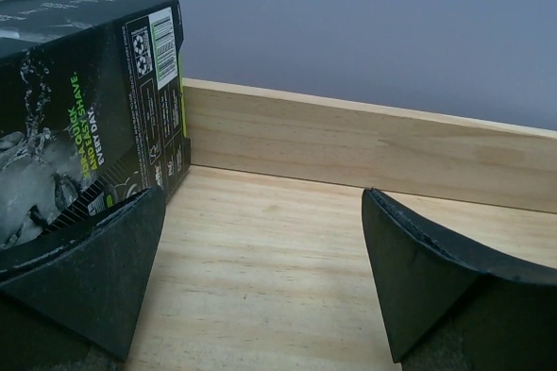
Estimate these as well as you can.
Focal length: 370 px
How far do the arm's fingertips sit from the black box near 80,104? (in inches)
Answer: 2.9 inches.
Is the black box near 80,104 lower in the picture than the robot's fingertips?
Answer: No.
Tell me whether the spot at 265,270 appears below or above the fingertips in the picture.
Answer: Below.
